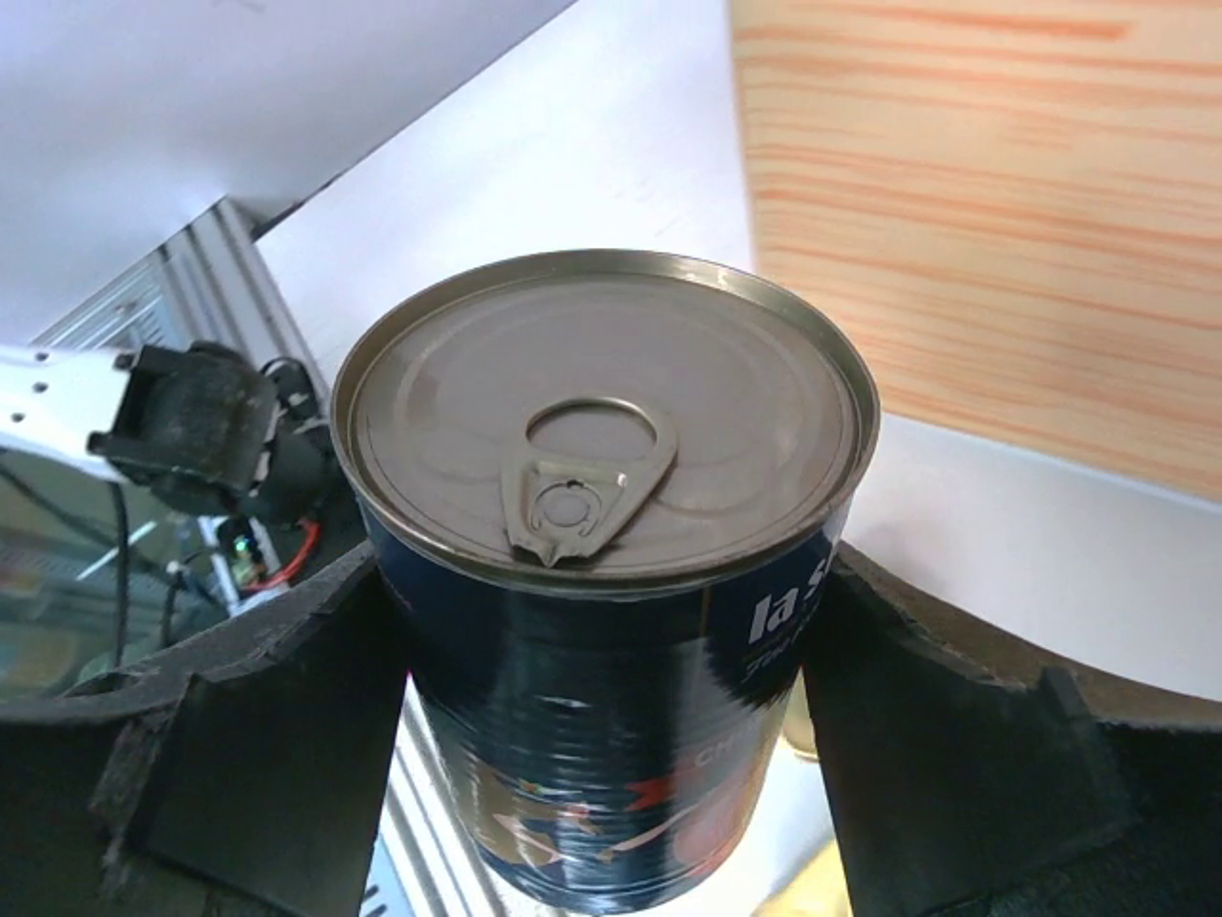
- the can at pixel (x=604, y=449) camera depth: 3.7 inches
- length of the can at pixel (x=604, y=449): 4.4 inches
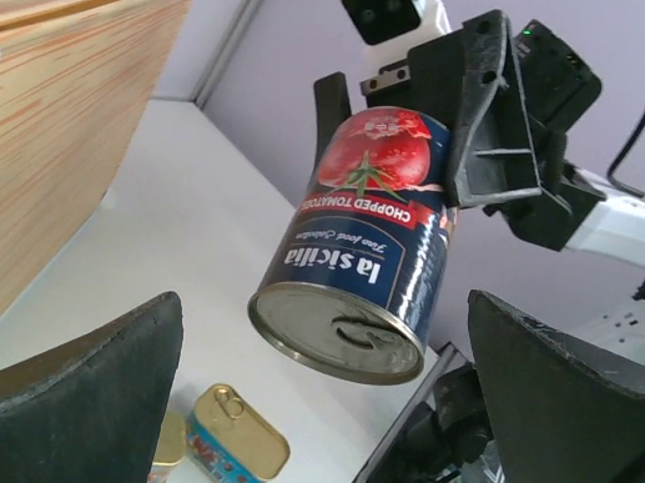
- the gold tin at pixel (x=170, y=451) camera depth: 15.6 inches
